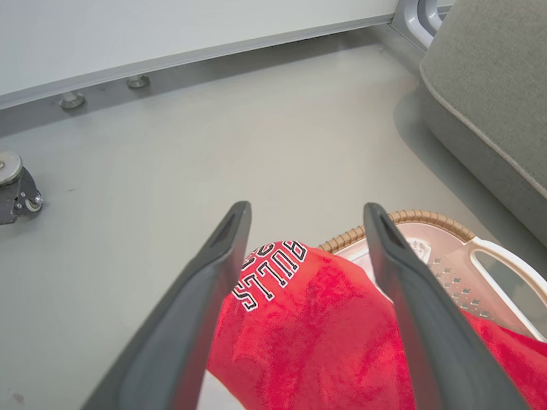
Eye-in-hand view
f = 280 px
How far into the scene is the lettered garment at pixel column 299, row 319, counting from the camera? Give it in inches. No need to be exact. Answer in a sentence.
From the viewpoint of this photo, the lettered garment at pixel column 299, row 319 is 8 inches away.
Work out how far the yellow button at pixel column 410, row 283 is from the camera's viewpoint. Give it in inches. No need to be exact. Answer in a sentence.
I don't see a yellow button.
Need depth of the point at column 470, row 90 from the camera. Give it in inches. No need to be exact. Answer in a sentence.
From the lens, the point at column 470, row 90 is about 13 inches away.
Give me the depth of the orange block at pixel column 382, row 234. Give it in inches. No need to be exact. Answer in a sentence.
I can't spot any orange block.
